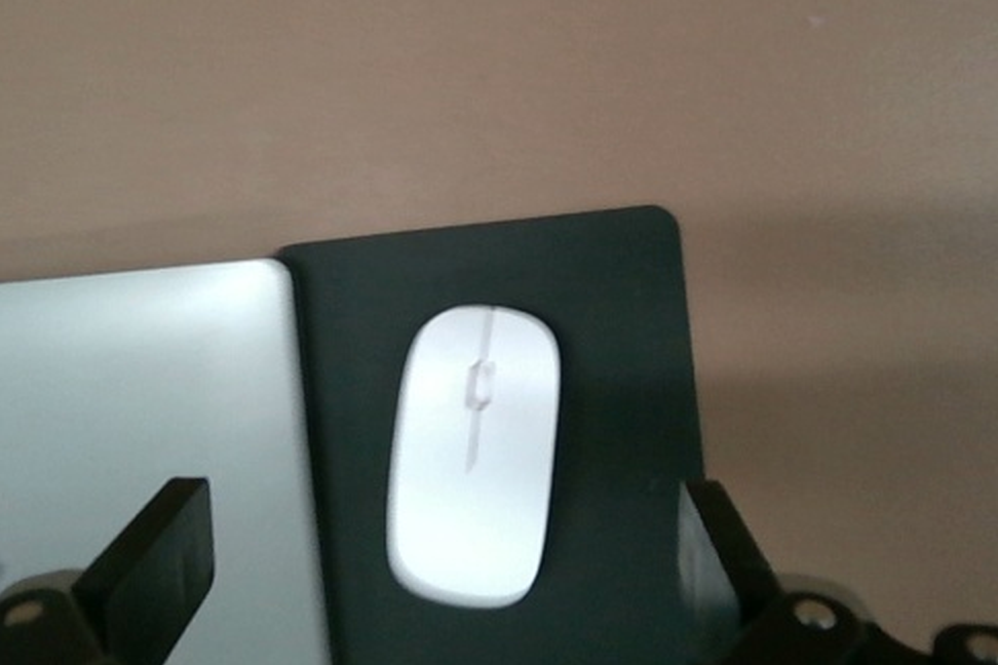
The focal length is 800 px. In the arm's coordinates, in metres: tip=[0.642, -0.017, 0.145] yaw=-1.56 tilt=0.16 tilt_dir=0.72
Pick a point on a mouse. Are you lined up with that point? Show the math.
Mouse: pixel (477, 454)
Spot straight below the gripper: (506, 399)
Offset right in the picture ≈ -0.011 m
Offset up in the picture ≈ -0.021 m
Picture right, in the arm's axes = (cos(yaw), sin(yaw)) = (cos(-1.56), sin(-1.56)) = (0.011, -1.000)
Picture up, in the arm's axes = (-sin(yaw), cos(yaw)) = (1.000, 0.011)
Move = offset right × picture right + offset up × picture up = -0.011 × (0.011, -1.000) + (-0.021) × (1.000, 0.011) = (-0.021, 0.011) m
Goal = tip + move = (0.642, -0.017) + (-0.021, 0.011) = (0.621, -0.006) m
Length of the move = √((-0.021)² + 0.011²) = 0.024 m
Lined up (within 0.02 m)? 0.024 ≥ 0.02, so no
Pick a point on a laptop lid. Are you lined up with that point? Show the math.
Laptop lid: pixel (58, 419)
Spot straight below the gripper: (506, 399)
Offset right in the picture ≈ -0.180 m
Offset up in the picture ≈ -0.008 m
Picture right, in the arm's axes = (cos(yaw), sin(yaw)) = (cos(-1.56), sin(-1.56)) = (0.011, -1.000)
Picture up, in the arm's axes = (-sin(yaw), cos(yaw)) = (1.000, 0.011)
Move = offset right × picture right + offset up × picture up = -0.180 × (0.011, -1.000) + (-0.008) × (1.000, 0.011) = (-0.010, 0.180) m
Goal = tip + move = (0.642, -0.017) + (-0.010, 0.180) = (0.632, 0.163) m
Length of the move = √((-0.010)² + 0.180²) = 0.180 m
Lined up (within 0.02 m)? 0.180 ≥ 0.02, so no
